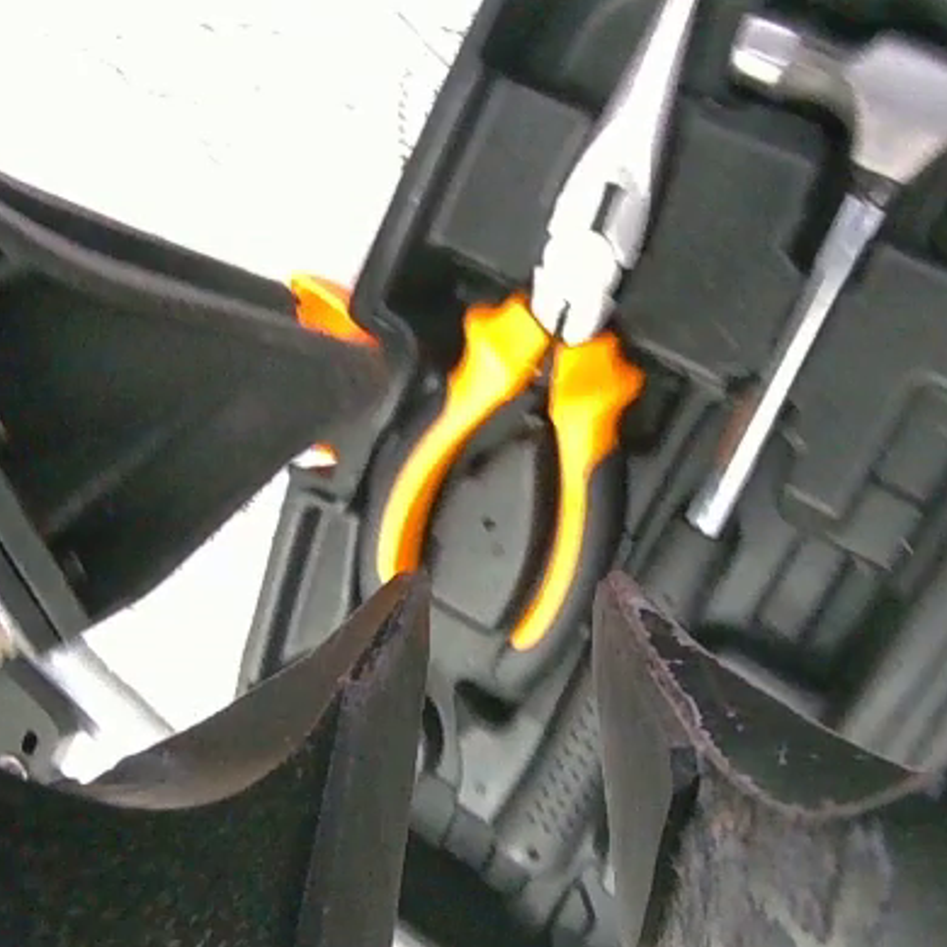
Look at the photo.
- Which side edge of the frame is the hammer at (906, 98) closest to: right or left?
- Right.
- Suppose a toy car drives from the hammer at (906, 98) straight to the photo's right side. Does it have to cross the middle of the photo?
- No.
